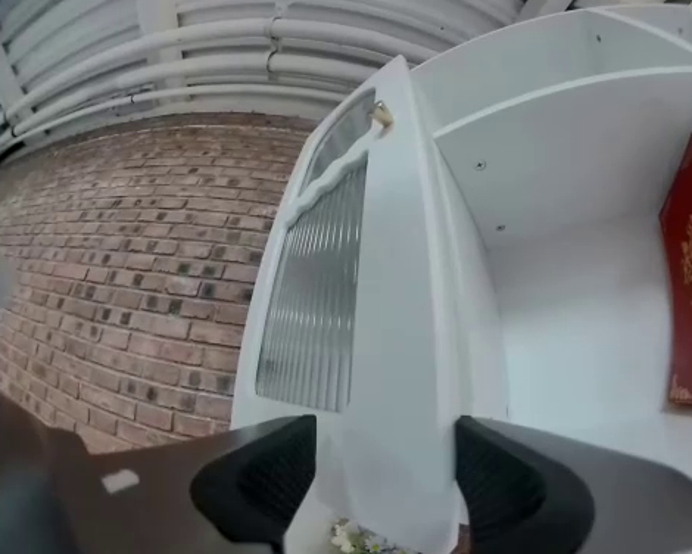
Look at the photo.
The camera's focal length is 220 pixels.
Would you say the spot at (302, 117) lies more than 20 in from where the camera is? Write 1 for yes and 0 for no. 1
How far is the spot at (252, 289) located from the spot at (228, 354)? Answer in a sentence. The segment joining the spot at (252, 289) and the spot at (228, 354) has a length of 7.2 in.
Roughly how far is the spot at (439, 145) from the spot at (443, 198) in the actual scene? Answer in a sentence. Taking depth into account, the spot at (439, 145) and the spot at (443, 198) are 4.7 in apart.
